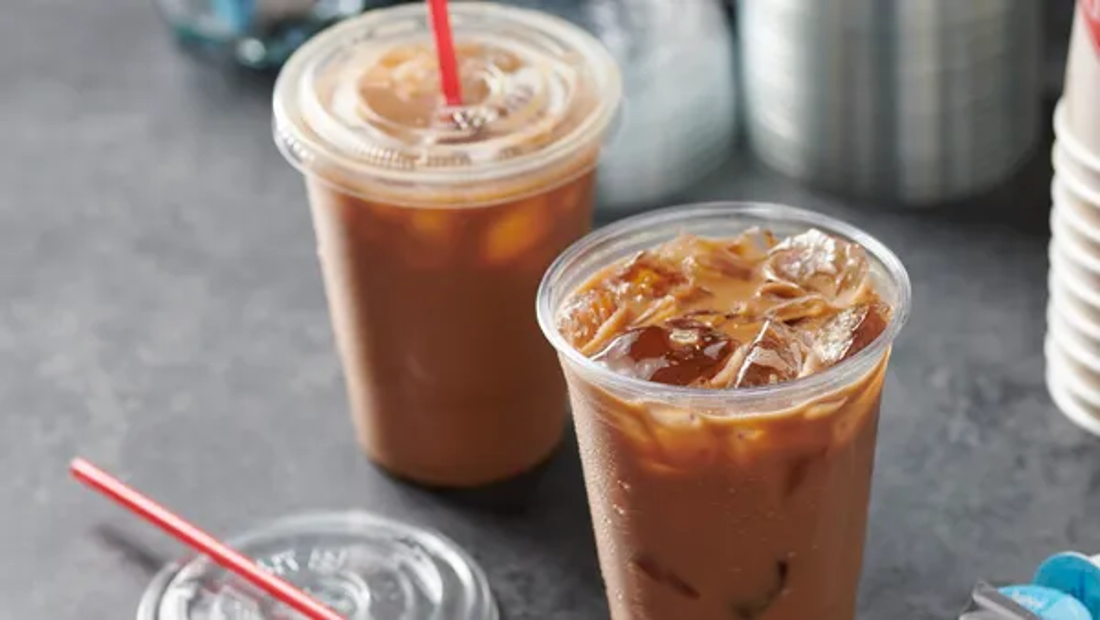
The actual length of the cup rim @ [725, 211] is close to 9.4 cm.
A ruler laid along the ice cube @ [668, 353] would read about 3.4 cm.
